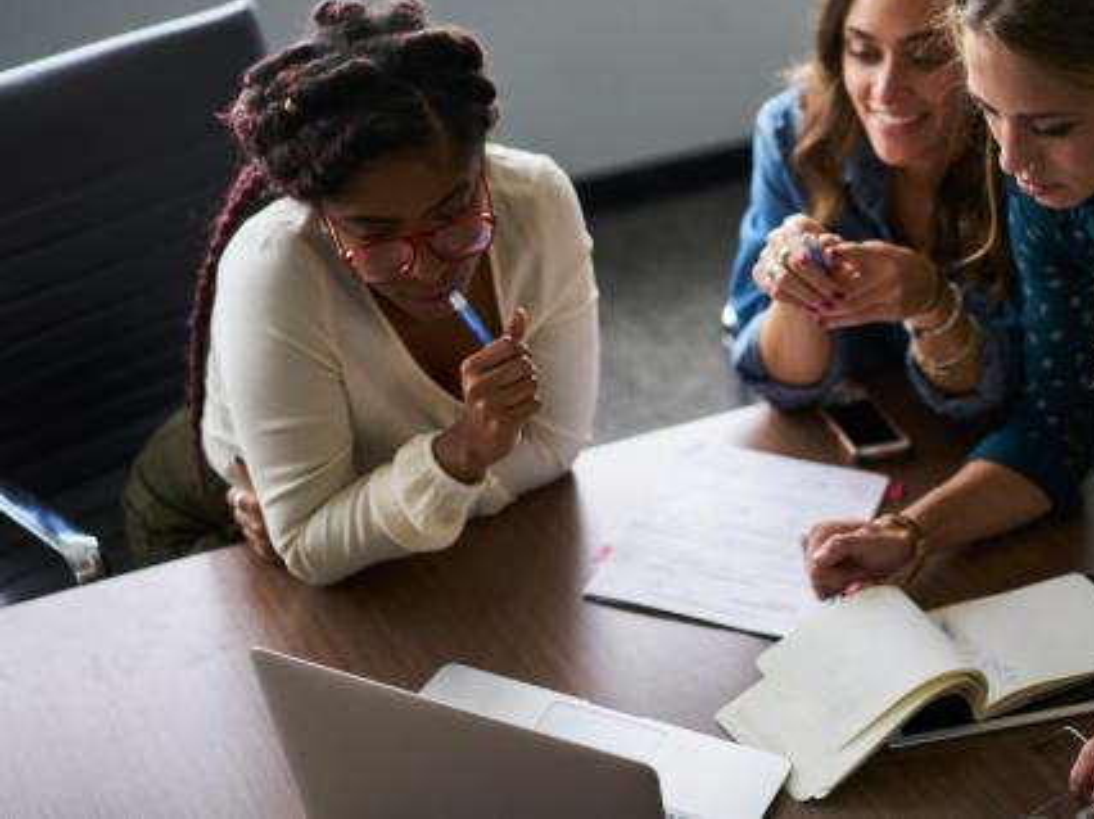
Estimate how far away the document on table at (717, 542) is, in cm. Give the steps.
Opposite edges: (584, 591), (888, 480)
Real size across the view ~ 32.2 cm
Size in the image = sqrt((888 - 584)**2 + (591 - 480)**2) = 324 px
Focal length ~ 1530 px
Distance = focal length * real size / size in the image = 1530 * 32.2 / 324 = 152.1 cm
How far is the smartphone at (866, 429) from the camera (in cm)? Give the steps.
Opposite edges: (834, 401), (891, 457)
Real size across the view ~ 8.5 cm
Size in the image = sqrt((891 - 834)**2 + (457 - 401)**2) = 80 px
Distance = focal length * real size / size in the image = 1530 * 8.5 / 80 = 162.6 cm
